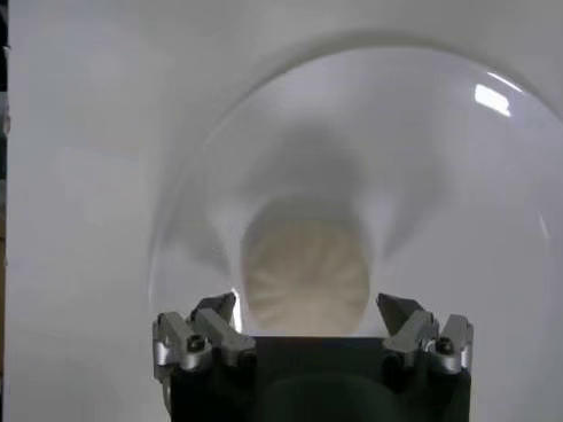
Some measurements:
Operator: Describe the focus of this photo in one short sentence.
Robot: The photo is soft and somewhat blurry.
Operator: Tell me the distance from the viewpoint to the bun near (303, 274).
Robot: approx. 26.3 cm
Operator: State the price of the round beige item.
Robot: Can't tell from the photo.
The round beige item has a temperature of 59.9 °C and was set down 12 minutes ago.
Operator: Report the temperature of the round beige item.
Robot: 59.9 °C
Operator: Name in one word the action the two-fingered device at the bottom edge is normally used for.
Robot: Gripping
Operator: how far away is the point at (98, 390) from the point at (253, 180)
Robot: approx. 17.4 cm
